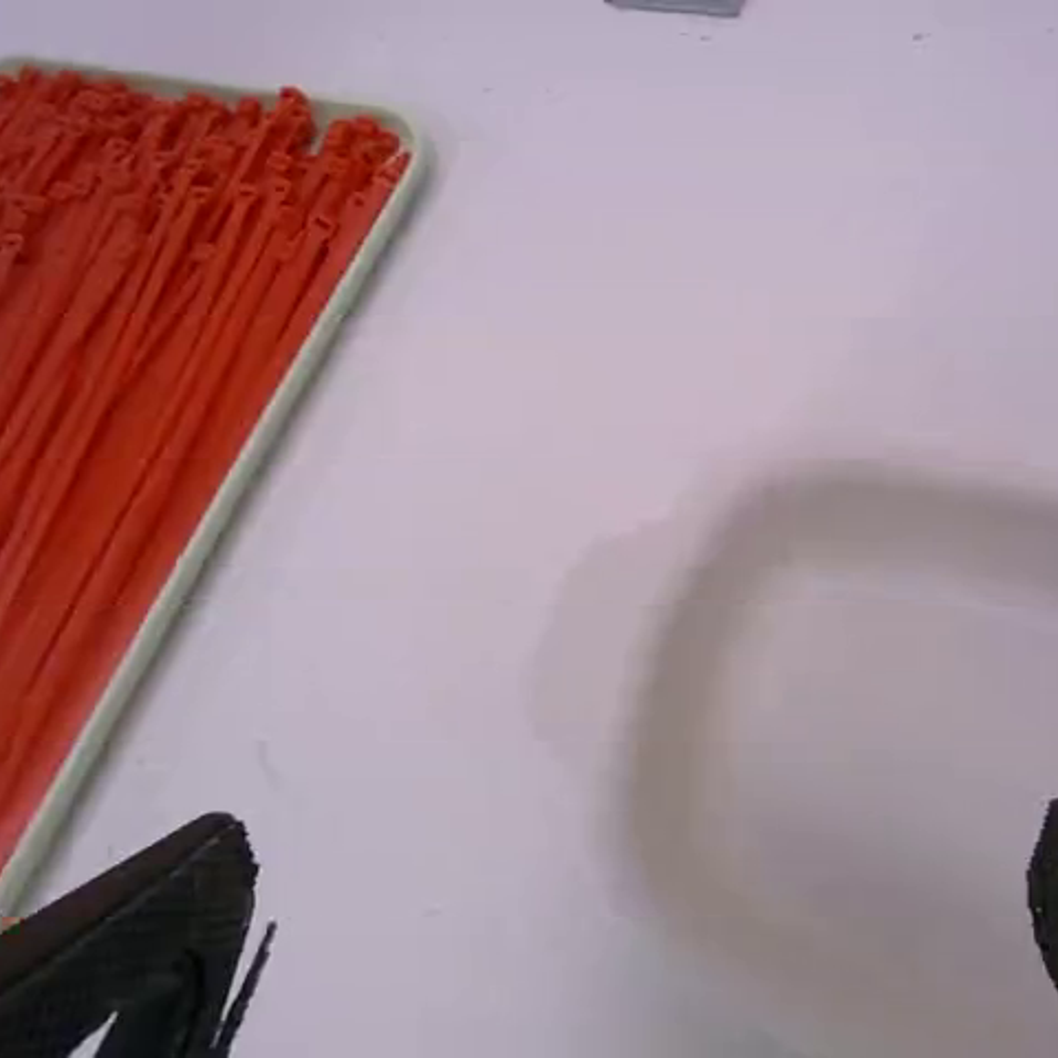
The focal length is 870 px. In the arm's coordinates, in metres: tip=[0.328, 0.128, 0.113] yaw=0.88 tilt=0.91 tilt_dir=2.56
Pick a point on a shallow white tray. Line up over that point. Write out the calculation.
Shallow white tray: at (51, 814)
Spot straight below the gripper: (728, 911)
Error right in the image ≈ -0.201 m
Error up in the image ≈ 0.028 m
Image right, in the arm's axes = (cos(yaw), sin(yaw)) = (cos(0.88), sin(0.88)) = (0.637, 0.771)
Image up, in the arm's axes = (-sin(yaw), cos(yaw)) = (-0.771, 0.637)
Move = error right × image right + error up × image up = -0.201 × (0.637, 0.771) + 0.028 × (-0.771, 0.637) = (-0.150, -0.137) m
Target = tip + move = (0.328, 0.128) + (-0.150, -0.137) = (0.178, -0.009) m
Distance to move = √((-0.150)² + (-0.137)²) = 0.203 m
Lined up before moving (within 0.02 m)? 0.203 ≥ 0.02, so no
